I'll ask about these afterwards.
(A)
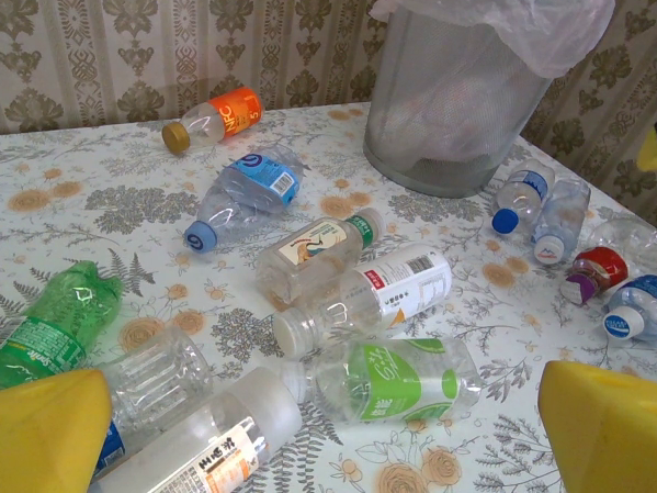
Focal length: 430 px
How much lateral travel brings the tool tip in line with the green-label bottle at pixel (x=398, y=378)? 64 millimetres right or so.
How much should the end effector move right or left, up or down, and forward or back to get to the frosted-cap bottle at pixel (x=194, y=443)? It's 79 millimetres left, 172 millimetres down and 117 millimetres forward.
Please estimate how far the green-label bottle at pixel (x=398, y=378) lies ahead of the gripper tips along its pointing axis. 177 millimetres from the fingertips.
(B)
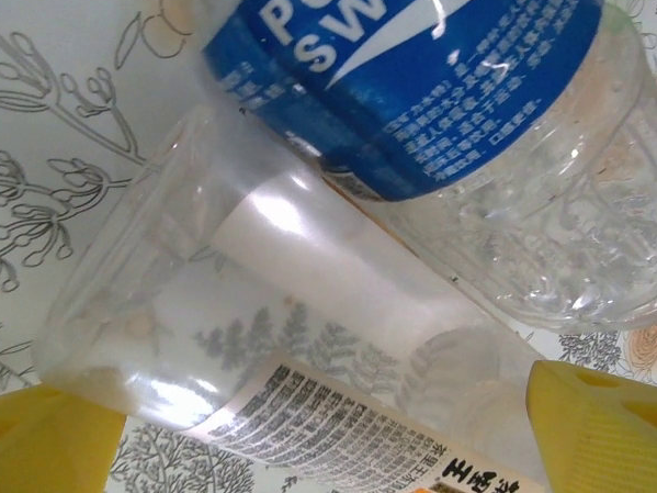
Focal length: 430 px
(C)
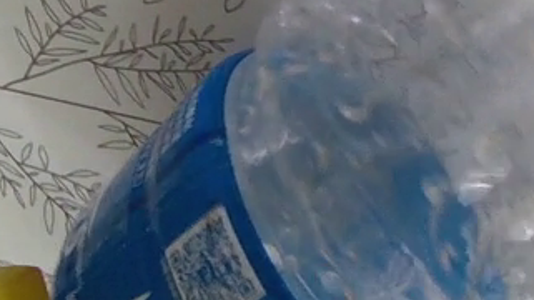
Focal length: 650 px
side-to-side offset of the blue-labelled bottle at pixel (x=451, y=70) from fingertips From here, 21 millimetres right.
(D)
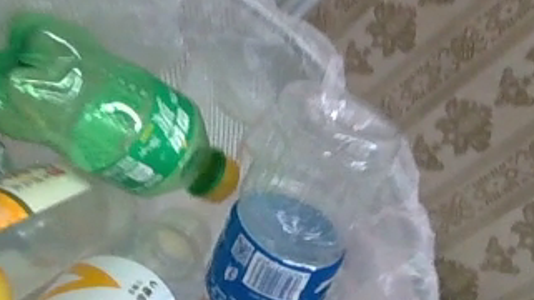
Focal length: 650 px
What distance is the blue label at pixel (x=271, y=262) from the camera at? Roughly 310 millimetres from the viewpoint.
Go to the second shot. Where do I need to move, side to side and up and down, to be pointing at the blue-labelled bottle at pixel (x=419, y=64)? I'd say 14 millimetres right and 66 millimetres up.
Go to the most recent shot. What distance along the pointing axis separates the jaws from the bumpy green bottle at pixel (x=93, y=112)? 198 millimetres or so.
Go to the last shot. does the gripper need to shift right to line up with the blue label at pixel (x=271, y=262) No.
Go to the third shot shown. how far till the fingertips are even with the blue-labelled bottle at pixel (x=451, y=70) Around 32 millimetres to go.
